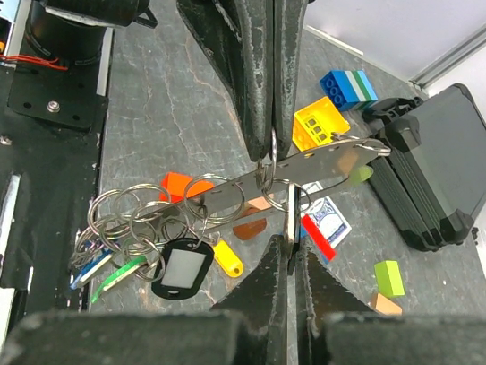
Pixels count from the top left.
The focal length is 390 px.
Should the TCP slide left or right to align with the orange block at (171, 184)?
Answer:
Left.
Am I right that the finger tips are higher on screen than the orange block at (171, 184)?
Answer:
No.
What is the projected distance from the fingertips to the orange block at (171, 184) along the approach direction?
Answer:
Around 18.0 cm.
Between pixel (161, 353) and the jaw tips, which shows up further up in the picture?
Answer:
The jaw tips.
